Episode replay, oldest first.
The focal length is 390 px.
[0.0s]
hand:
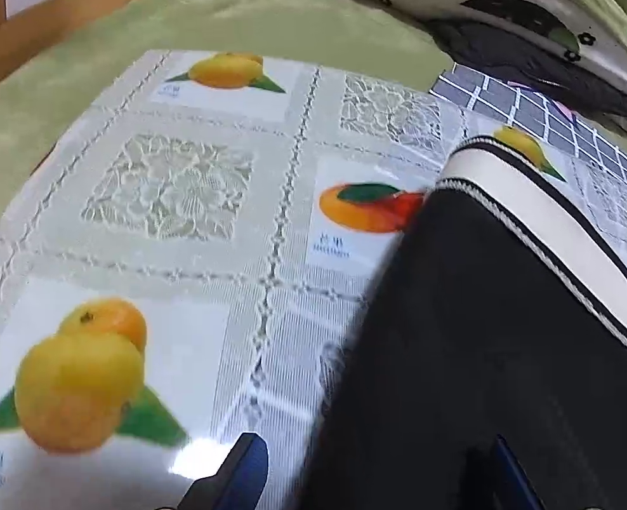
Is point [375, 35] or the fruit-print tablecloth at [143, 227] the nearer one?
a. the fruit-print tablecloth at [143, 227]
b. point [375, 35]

a. the fruit-print tablecloth at [143, 227]

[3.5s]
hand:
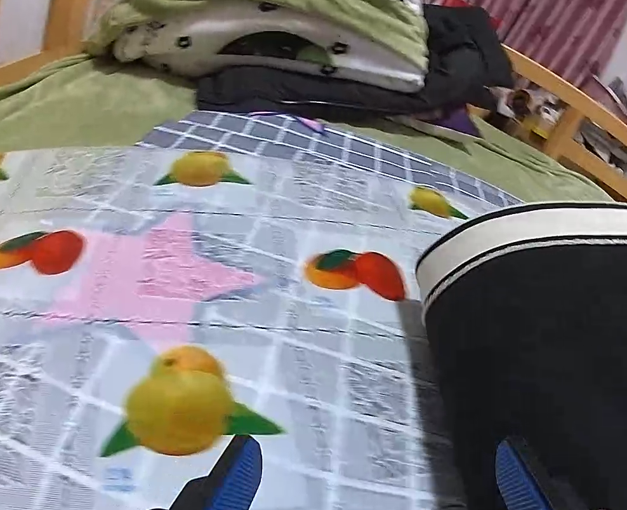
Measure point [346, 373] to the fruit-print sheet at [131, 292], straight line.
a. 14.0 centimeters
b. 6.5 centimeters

a. 14.0 centimeters

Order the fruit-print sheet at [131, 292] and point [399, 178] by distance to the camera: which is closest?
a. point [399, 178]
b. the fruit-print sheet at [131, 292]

b. the fruit-print sheet at [131, 292]

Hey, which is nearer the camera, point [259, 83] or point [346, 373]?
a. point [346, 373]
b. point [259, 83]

a. point [346, 373]

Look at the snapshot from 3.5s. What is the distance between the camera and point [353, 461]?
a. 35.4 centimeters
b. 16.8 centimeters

b. 16.8 centimeters

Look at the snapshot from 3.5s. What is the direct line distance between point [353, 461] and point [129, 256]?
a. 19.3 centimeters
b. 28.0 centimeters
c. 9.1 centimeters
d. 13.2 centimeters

a. 19.3 centimeters

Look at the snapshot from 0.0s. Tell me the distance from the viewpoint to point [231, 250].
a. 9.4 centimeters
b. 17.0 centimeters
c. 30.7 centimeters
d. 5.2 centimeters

b. 17.0 centimeters

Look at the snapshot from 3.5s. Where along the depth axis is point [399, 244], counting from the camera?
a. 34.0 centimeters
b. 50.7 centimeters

a. 34.0 centimeters

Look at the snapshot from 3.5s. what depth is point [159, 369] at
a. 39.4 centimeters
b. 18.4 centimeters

b. 18.4 centimeters

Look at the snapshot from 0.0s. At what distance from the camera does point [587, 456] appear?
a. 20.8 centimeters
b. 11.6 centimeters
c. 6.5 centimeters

b. 11.6 centimeters

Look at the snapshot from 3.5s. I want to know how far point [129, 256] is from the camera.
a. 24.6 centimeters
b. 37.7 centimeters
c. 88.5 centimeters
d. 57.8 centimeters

a. 24.6 centimeters

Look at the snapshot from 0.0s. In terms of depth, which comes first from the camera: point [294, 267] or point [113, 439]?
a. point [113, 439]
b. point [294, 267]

a. point [113, 439]

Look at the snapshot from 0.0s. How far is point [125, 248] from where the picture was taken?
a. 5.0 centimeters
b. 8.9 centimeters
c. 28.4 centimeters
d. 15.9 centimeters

d. 15.9 centimeters

